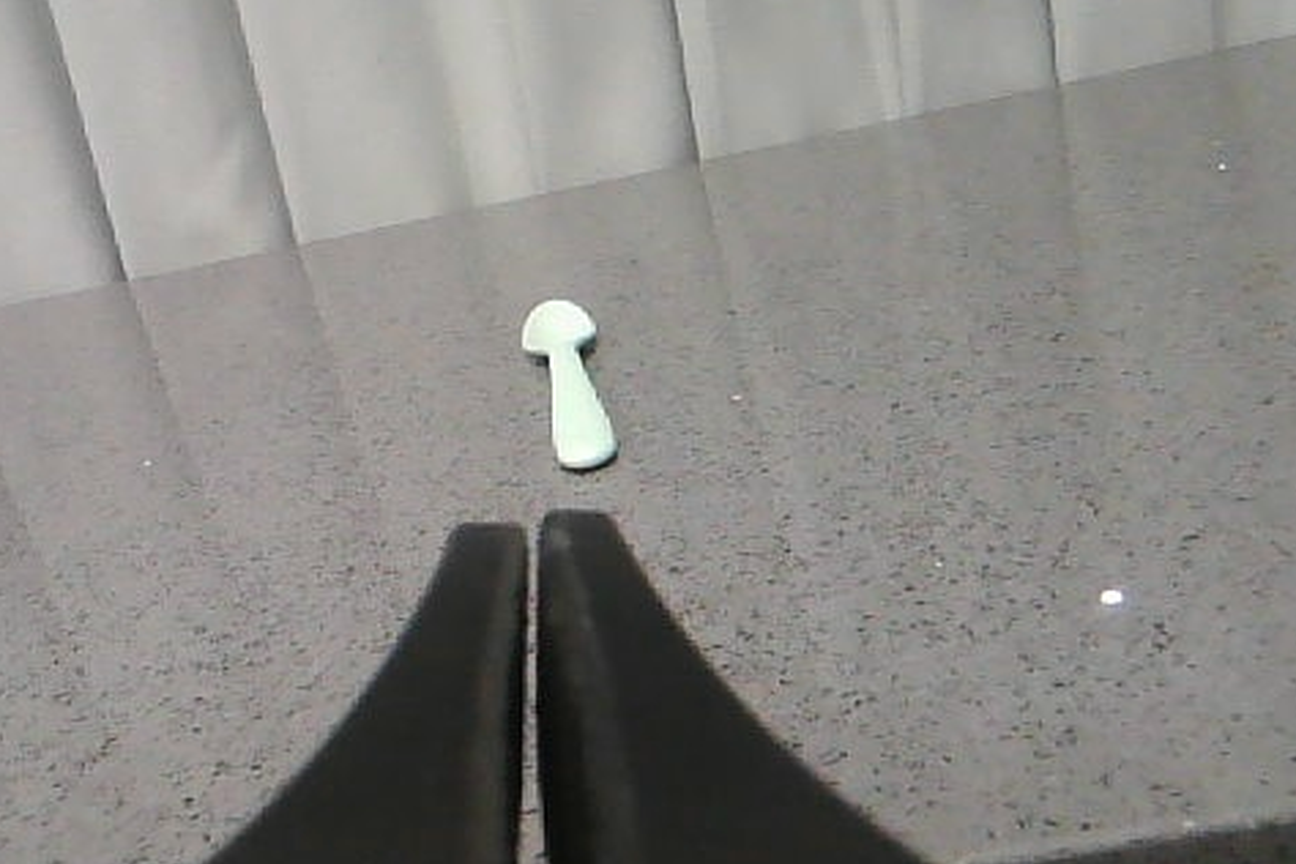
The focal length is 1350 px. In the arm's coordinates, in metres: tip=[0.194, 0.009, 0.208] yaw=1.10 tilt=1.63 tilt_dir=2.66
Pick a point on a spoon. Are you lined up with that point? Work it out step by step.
Spoon: pixel (564, 384)
Spot straight below the gripper: below the image
Gap right in the image ≈ -0.003 m
Gap up in the image ≈ 0.391 m
Image right, in the arm's axes = (cos(yaw), sin(yaw)) = (cos(1.10), sin(1.10)) = (0.454, 0.891)
Image up, in the arm's axes = (-sin(yaw), cos(yaw)) = (-0.891, 0.454)
Move = gap right · image right + gap up · image up = -0.003 · (0.454, 0.891) + 0.391 · (-0.891, 0.454) = (-0.350, 0.175) m
Goal = tip + move = (0.194, 0.009) + (-0.350, 0.175) = (-0.156, 0.184) m
Distance to move = √((-0.350)² + 0.175²) = 0.391 m
Lined up (within 0.02 m)? 0.391 ≥ 0.02, so no
